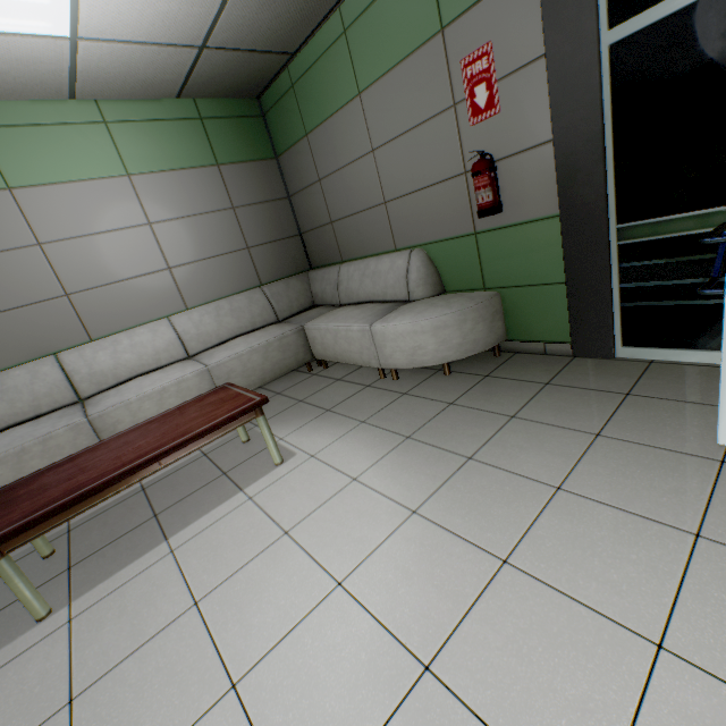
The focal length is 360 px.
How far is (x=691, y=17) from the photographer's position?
187 centimetres

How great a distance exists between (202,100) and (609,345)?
4969mm

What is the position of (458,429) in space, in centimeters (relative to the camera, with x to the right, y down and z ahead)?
(65, 45, 245)

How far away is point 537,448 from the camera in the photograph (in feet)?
6.75

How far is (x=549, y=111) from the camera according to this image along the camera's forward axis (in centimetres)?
245

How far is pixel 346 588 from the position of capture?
61.5 inches

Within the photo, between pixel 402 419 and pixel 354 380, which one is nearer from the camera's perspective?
pixel 402 419

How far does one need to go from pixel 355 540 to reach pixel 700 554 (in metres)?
1.35

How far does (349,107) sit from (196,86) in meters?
1.73

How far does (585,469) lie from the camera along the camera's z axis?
1.82 m

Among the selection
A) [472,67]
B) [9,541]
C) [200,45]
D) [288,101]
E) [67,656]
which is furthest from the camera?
[288,101]

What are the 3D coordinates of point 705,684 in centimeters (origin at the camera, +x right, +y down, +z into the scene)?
(93, 88, 99)

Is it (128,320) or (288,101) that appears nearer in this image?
(128,320)

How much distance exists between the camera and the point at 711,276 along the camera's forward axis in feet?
5.49

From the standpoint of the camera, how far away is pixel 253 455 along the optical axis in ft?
9.48

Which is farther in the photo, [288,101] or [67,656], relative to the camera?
[288,101]

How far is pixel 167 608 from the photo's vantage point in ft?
5.64

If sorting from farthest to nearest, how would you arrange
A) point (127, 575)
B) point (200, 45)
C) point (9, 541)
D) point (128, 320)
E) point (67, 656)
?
1. point (128, 320)
2. point (200, 45)
3. point (127, 575)
4. point (9, 541)
5. point (67, 656)

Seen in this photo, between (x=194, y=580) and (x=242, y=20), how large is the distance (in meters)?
4.20

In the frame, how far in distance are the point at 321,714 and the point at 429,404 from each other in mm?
2006

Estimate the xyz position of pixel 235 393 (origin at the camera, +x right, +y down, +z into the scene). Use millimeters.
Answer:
(-970, 228, 2758)

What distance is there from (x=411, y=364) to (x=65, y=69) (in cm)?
385

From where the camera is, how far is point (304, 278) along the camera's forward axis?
200 inches
